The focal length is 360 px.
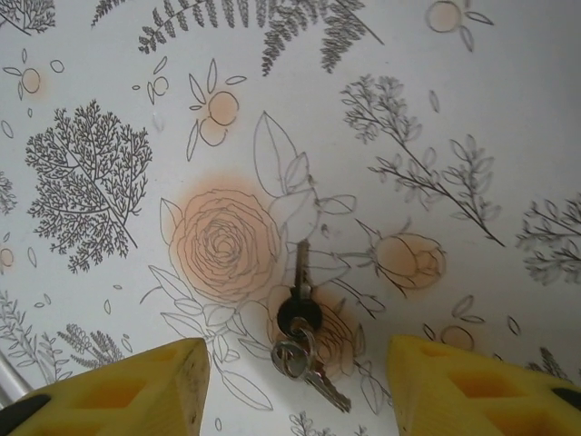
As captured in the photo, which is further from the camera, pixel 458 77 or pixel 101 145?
pixel 101 145

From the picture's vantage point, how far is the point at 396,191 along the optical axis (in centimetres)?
9.9

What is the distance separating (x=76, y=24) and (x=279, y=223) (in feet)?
0.33

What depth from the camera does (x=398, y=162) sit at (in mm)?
98

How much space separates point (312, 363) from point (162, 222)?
0.07m

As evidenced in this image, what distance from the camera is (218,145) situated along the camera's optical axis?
11.3 centimetres

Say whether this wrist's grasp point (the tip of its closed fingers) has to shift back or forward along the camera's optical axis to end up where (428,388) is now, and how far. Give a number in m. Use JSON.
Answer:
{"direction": "back", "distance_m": 0.026}

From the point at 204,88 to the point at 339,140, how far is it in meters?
0.05

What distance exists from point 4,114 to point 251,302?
12.3 cm

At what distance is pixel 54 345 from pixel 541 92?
18.7 cm

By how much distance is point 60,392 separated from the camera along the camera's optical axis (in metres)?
0.07

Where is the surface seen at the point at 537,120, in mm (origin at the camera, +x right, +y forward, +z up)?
(61, 88, 24)

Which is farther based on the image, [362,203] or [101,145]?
[101,145]

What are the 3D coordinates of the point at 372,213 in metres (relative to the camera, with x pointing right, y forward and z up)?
(0.023, 0.101, 0.001)

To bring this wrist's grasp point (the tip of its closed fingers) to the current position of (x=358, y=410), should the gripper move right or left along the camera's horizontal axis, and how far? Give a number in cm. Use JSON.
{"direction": "right", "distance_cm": 1.9}

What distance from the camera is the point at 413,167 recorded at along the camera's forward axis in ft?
0.32

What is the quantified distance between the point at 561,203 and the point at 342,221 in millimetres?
55

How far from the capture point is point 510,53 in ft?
0.29

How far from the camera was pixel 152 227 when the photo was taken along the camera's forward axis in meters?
0.12

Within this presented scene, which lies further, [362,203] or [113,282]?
[113,282]

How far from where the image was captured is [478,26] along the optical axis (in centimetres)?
8.9

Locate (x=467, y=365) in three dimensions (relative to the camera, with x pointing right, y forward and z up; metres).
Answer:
(0.036, 0.073, -0.031)

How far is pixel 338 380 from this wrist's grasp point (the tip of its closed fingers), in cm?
2.5

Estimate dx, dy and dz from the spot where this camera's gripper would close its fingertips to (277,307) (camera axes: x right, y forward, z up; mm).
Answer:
(-6, 19, 7)

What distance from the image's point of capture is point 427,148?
3.77 inches
